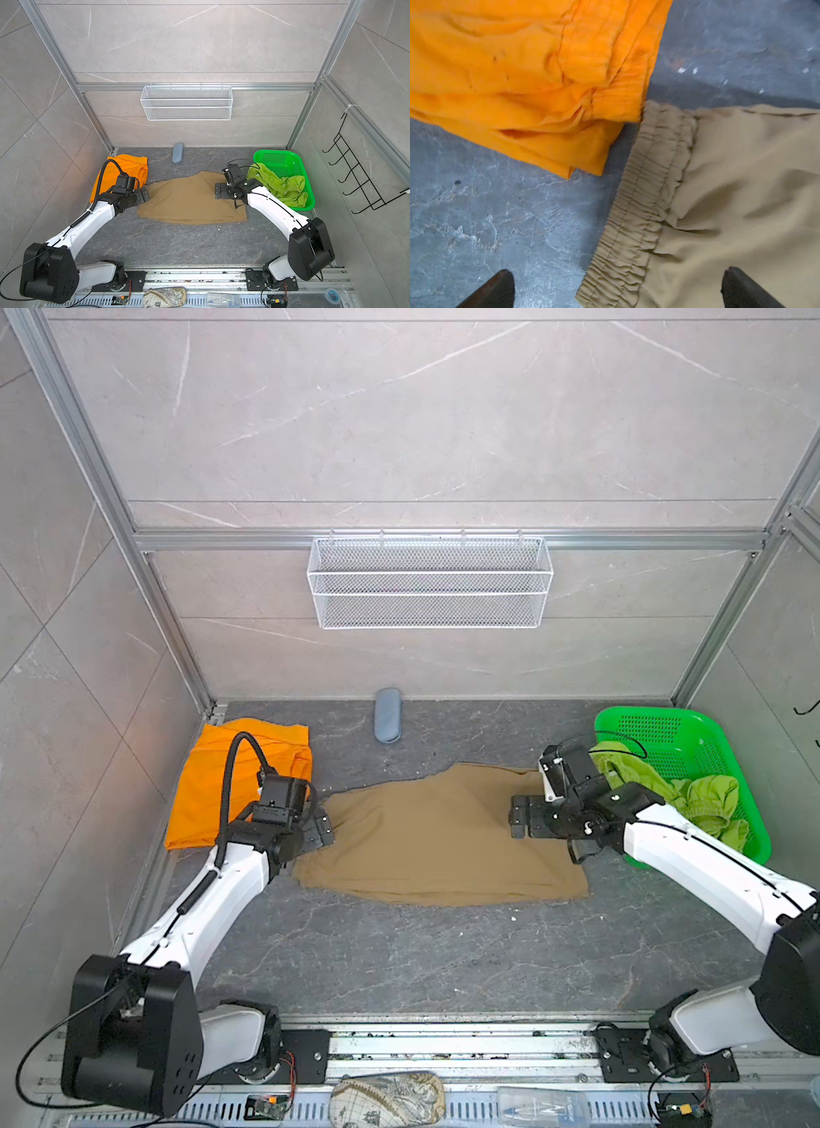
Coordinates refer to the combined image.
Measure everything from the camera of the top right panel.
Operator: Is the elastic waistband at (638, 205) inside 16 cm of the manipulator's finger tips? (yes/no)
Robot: Yes.
